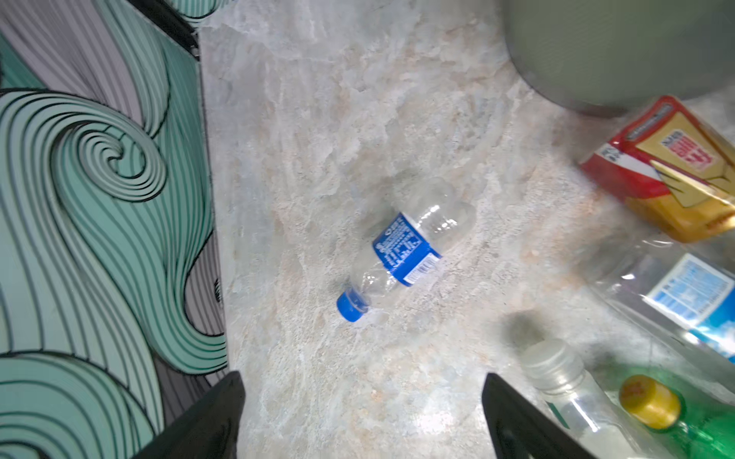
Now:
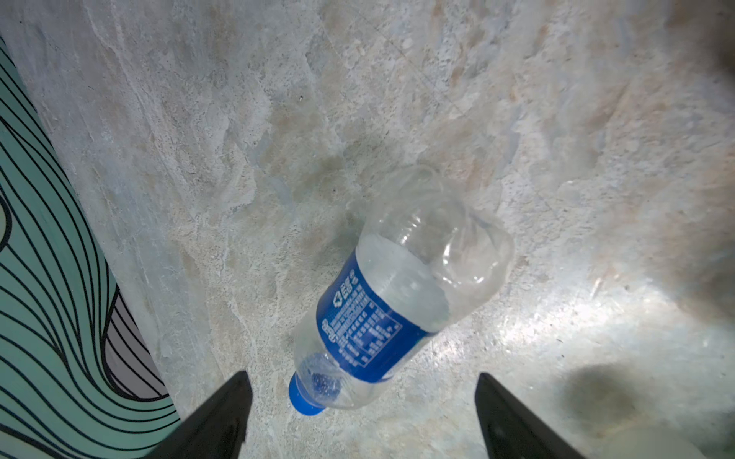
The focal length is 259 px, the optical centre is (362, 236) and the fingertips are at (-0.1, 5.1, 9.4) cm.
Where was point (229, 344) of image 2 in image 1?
[289, 285]
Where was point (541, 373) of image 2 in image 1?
[493, 315]
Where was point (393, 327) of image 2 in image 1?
[417, 242]
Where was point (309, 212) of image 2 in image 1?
[368, 204]
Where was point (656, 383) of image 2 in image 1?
[554, 323]
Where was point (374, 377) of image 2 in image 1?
[400, 275]
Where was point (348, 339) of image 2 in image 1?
[391, 249]
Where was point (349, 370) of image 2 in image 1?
[388, 268]
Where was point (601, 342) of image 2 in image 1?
[526, 296]
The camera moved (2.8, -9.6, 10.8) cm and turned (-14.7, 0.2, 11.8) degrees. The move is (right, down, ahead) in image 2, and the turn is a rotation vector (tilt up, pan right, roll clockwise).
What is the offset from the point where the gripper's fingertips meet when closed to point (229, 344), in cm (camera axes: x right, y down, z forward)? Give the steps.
In image 1: (289, 285)
Lens distortion: small
Without the rotation = (289, 285) rotated by (14.7, -0.2, -11.8) degrees = (294, 232)
Disparity in y = 232 - 344 = -112 px
Pixels from centre = 232 - 236 = -4 px
Depth = (focal length * move down - pixels from centre * move ahead) / disparity = (259 * (-9.6) - (-4) * 10.8) / (-112) = (-2486.4 - (-43.2)) / (-112) = -2443.2 / (-112) = 21.8 cm
Right of the camera ~ -11.2 cm
Down from the camera ~ 8.6 cm
Offset = (right, down, depth) - fingertips = (-11.2, 8.6, 21.8) - (-0.1, 5.1, 9.4) = (-11.1, 3.5, 12.4) cm
Between the fingers? no
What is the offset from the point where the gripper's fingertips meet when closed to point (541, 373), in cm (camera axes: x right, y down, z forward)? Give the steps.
In image 1: (493, 315)
Lens distortion: small
Without the rotation = (493, 315) rotated by (14.7, -0.2, -11.8) degrees = (494, 220)
Disparity in y = 220 - 373 = -153 px
Pixels from centre = 220 - 236 = -16 px
Depth = (focal length * move down - pixels from centre * move ahead) / disparity = (259 * (-9.6) - (-16) * 10.8) / (-153) = (-2486.4 - (-172.8)) / (-153) = -2313.6 / (-153) = 15.1 cm
Right of the camera ~ 10.5 cm
Down from the camera ~ 7.5 cm
Offset = (right, down, depth) - fingertips = (10.5, 7.5, 15.1) - (-0.1, 5.1, 9.4) = (10.6, 2.4, 5.7) cm
Between the fingers? no
